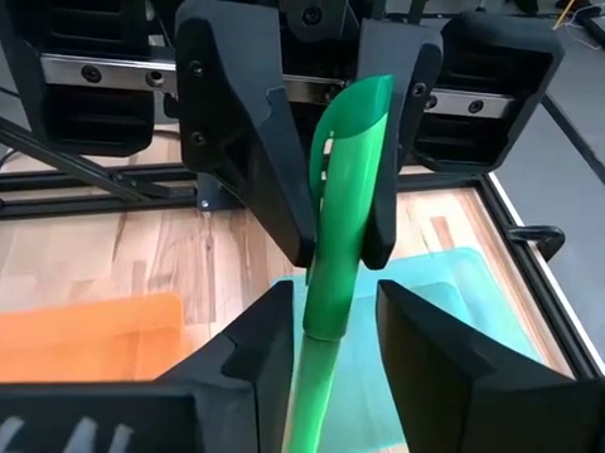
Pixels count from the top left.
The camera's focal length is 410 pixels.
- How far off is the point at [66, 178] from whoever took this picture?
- 58.2 cm or so.
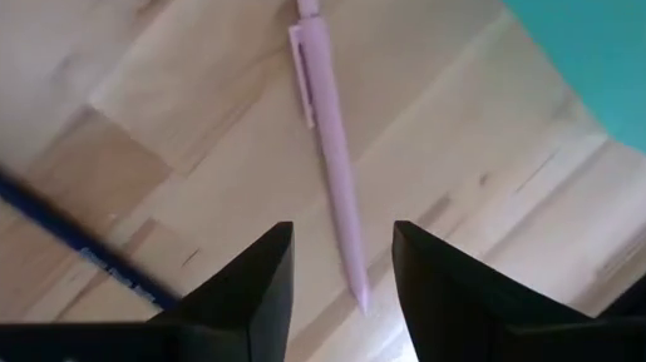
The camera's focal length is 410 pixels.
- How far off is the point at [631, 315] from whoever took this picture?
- 25.6 cm or so.
